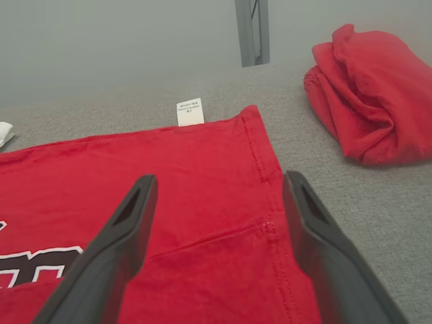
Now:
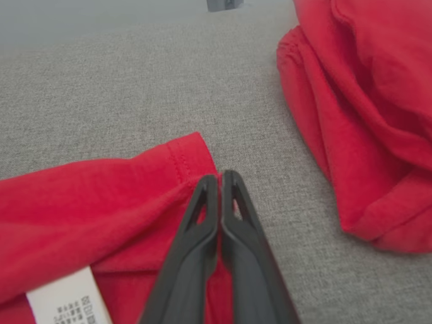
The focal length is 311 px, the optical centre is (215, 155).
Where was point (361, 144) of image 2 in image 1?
[353, 117]
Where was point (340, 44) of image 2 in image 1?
[340, 71]
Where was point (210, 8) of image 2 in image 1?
[244, 65]
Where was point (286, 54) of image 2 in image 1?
[310, 80]
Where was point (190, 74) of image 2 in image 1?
[249, 97]
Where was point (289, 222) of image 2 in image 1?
[317, 157]
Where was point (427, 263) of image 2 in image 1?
[391, 172]
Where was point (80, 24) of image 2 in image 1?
[145, 78]
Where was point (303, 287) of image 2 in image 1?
[326, 181]
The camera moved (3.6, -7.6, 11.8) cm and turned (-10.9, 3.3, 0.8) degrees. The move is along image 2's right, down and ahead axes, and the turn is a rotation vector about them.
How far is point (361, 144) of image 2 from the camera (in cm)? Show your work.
In image 1: (353, 117)
Lens distortion: small
Corrected for the turn = (353, 117) rotated by (10.9, -3.3, -0.8) degrees = (336, 55)
Shift in y = 55 - 144 = -89 px
Pixels from centre = 55 - 155 = -100 px
Depth = (focal length * move down - pixels from centre * move ahead) / shift = (311 * (-7.6) - (-100) * 11.8) / (-89) = (-2363.6 - (-1180)) / (-89) = -1183.6 / (-89) = 13.3 cm
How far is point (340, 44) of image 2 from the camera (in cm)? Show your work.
In image 1: (340, 71)
Lens distortion: small
Corrected for the turn = (340, 71) rotated by (10.9, -3.3, -0.8) degrees = (326, 4)
Shift in y = 4 - 44 = -40 px
Pixels from centre = 4 - 155 = -151 px
Depth = (focal length * move down - pixels from centre * move ahead) / shift = (311 * (-7.6) - (-151) * 11.8) / (-40) = (-2363.6 - (-1781.8)) / (-40) = -581.8 / (-40) = 14.5 cm
